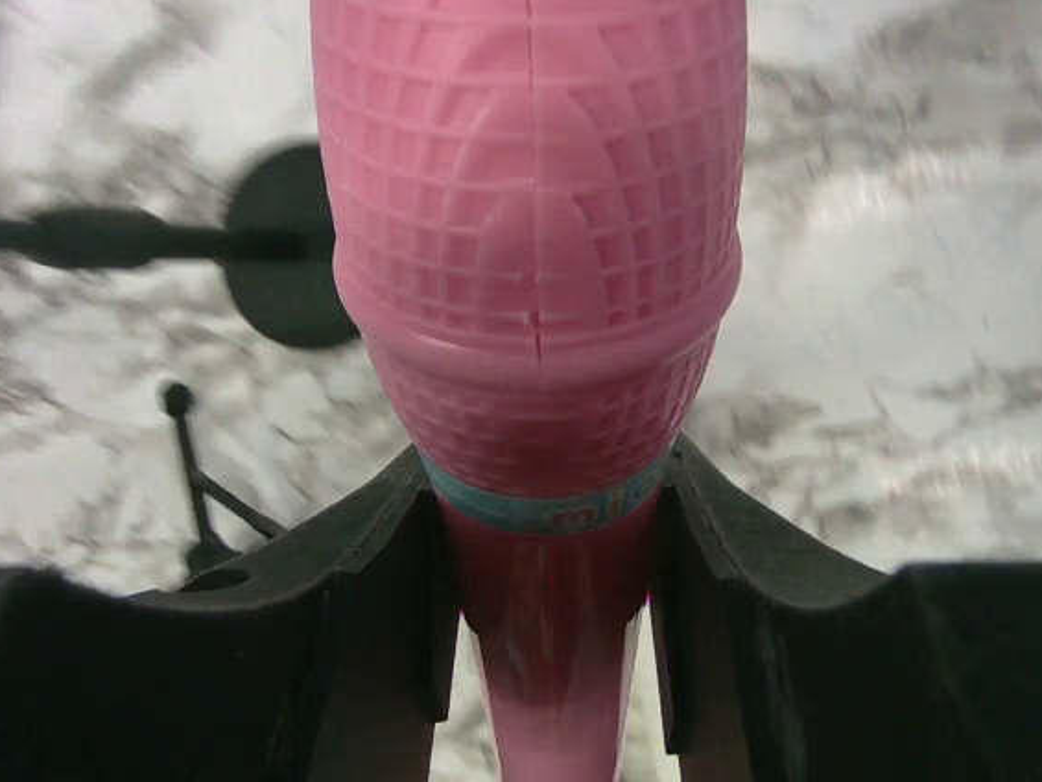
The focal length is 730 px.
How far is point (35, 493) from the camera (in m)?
0.46
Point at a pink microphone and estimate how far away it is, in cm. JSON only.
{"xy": [532, 58], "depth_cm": 5.4}
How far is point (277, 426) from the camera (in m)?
0.40
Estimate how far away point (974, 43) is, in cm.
29.2
